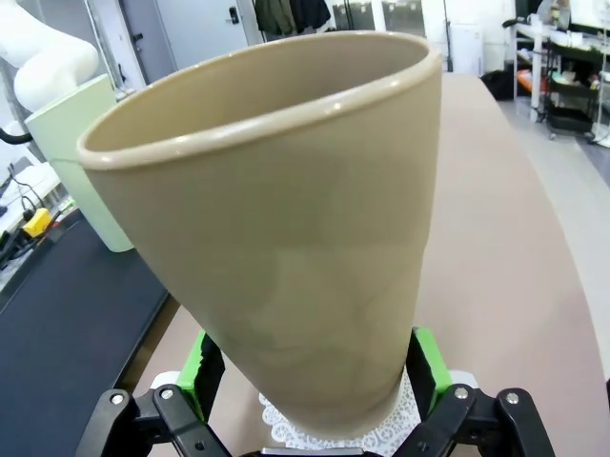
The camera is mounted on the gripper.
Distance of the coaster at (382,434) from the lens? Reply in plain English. It's 14.5 centimetres away.
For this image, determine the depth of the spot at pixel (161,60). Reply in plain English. The depth is 402.9 centimetres.
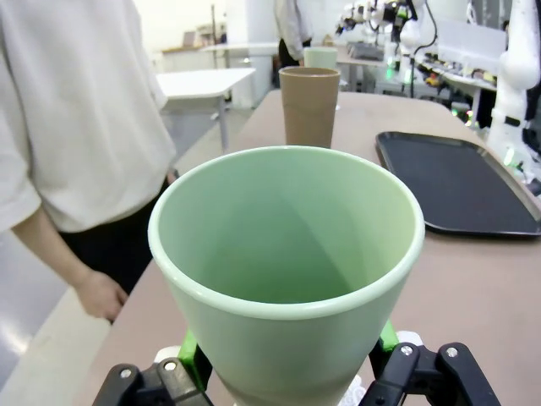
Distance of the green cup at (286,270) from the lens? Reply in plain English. It's 14.2 centimetres away.
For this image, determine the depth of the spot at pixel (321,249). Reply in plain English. The depth is 13.2 centimetres.
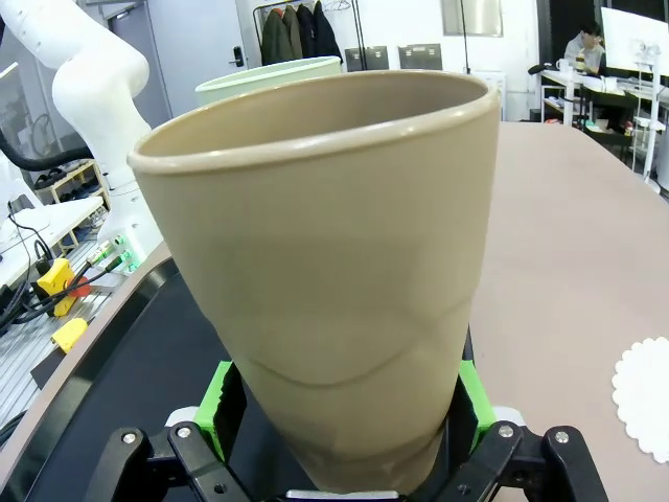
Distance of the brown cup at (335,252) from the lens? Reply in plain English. It's 6.3 centimetres away.
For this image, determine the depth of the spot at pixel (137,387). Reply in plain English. The depth is 22.1 centimetres.
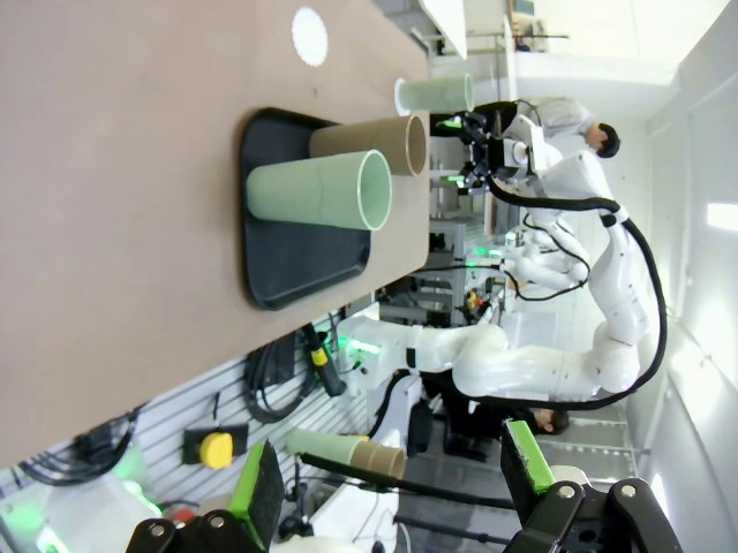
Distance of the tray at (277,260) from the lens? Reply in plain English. It's 55.8 centimetres away.
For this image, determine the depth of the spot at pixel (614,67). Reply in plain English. The depth is 305.9 centimetres.
